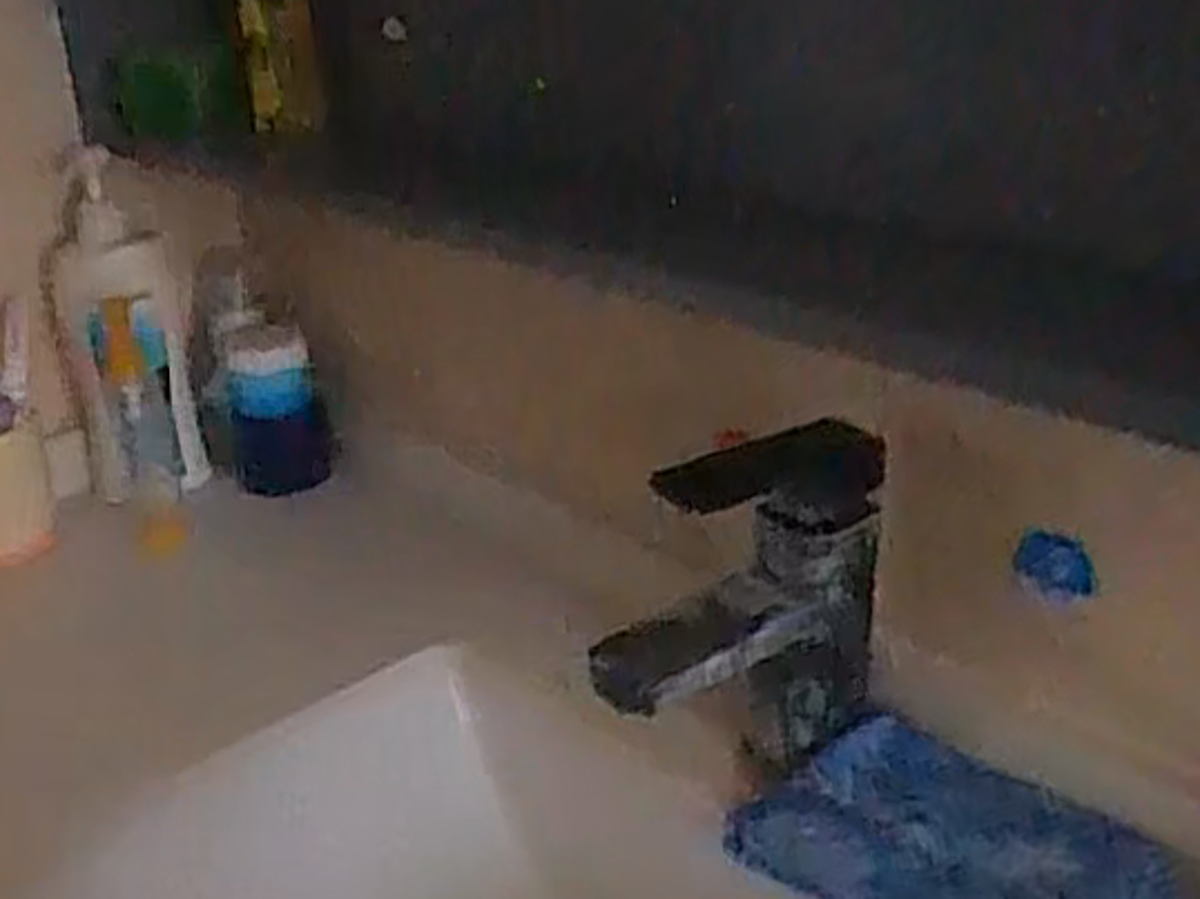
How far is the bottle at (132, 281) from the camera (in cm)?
90.0
